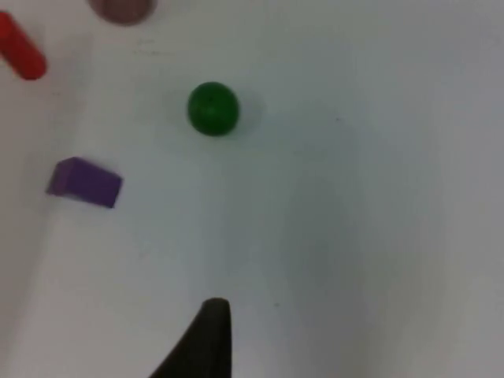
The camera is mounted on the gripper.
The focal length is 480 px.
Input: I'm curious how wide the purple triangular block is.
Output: About 31 millimetres.
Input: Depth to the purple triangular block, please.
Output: Looks like 380 millimetres.
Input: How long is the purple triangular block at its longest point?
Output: I'd put the purple triangular block at 58 millimetres.
